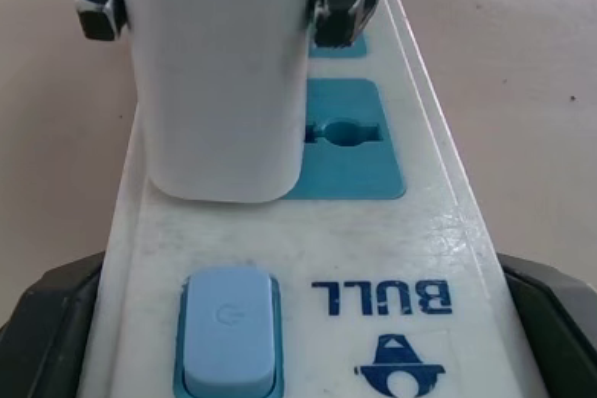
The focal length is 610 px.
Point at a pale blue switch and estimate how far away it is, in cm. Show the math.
Location: (229, 314)
Edges: (180, 335), (275, 335)
Span in pixels = 275 - 180 = 95 px
Real span ≈ 1.2 cm
Distance from the camera = focal length · real span / span in pixels = 610 · 1.2 / 95 = 7.7 cm
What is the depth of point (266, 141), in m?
0.087
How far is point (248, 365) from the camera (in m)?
0.072
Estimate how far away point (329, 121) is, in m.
0.111
